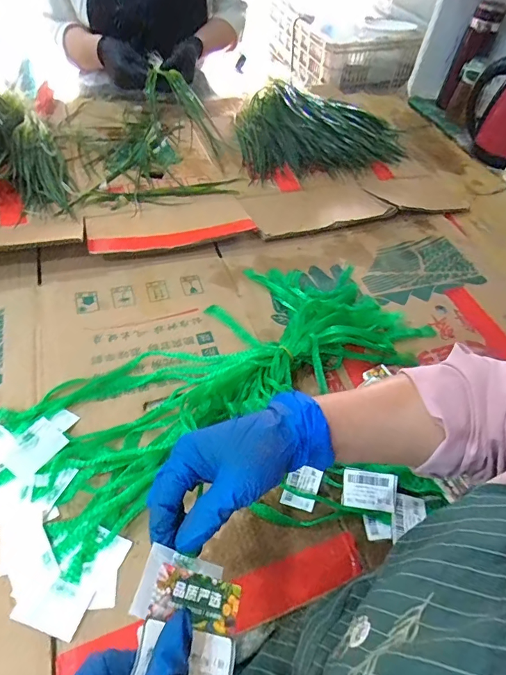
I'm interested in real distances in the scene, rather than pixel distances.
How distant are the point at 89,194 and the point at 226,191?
26.2 centimetres

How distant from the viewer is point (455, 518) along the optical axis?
25.7cm

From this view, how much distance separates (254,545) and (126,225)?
57.5 cm

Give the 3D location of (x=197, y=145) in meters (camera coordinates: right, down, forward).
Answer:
(-0.124, -0.432, 0.905)

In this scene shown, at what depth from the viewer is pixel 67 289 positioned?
24.27 inches

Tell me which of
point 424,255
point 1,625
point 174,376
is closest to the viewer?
point 1,625

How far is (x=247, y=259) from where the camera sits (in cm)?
69.9

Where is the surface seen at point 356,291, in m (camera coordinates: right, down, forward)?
(0.170, -0.075, 0.663)

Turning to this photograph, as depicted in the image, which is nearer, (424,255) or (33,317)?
(33,317)

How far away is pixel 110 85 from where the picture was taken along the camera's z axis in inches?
37.61

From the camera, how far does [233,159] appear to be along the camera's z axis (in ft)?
2.858

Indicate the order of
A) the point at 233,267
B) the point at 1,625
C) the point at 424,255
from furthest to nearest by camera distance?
the point at 424,255 → the point at 233,267 → the point at 1,625

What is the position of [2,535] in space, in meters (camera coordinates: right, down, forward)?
(-0.247, 0.195, 0.398)

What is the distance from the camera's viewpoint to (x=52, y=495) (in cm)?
42.4

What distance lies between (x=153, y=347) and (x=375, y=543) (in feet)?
1.205

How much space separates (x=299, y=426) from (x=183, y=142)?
804mm

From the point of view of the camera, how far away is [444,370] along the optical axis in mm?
350

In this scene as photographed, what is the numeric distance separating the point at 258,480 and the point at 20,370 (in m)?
0.402

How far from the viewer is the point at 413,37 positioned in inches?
43.40

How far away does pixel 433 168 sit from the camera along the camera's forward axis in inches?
38.51

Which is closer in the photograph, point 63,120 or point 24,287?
point 24,287

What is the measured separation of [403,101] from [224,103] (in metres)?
0.519

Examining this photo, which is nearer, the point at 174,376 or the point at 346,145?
the point at 174,376
